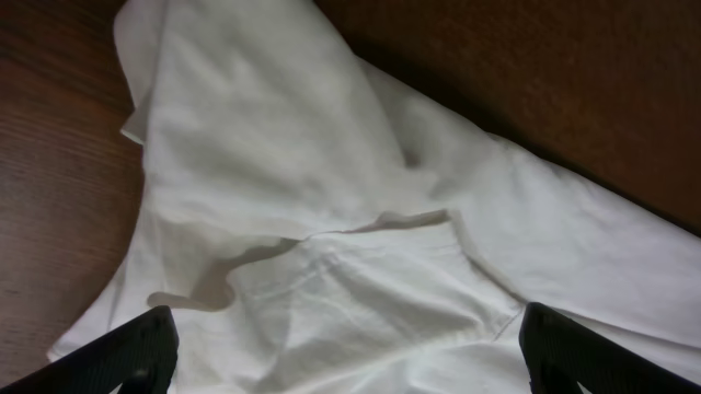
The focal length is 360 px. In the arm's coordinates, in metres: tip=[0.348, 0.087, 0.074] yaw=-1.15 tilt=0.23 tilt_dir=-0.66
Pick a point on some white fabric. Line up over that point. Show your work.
White fabric: at (362, 252)
Where the gripper would land: (314, 208)
Offset right in the picture ≈ 0.025 m
Offset up in the picture ≈ -0.029 m
Picture right, in the arm's axes = (cos(yaw), sin(yaw)) = (cos(-1.15), sin(-1.15)) = (0.408, -0.913)
Picture up, in the arm's axes = (-sin(yaw), cos(yaw)) = (0.913, 0.408)
Move = offset right * picture right + offset up * picture up = 0.025 * (0.408, -0.913) + (-0.029) * (0.913, 0.408) = (-0.016, -0.035) m
Goal = tip + move = (0.348, 0.087) + (-0.016, -0.035) = (0.332, 0.052) m
Distance to move = sqrt((-0.016)^2 + (-0.035)^2) = 0.038 m
Lined up already (within 0.02 m)? 0.038 >= 0.02, so no
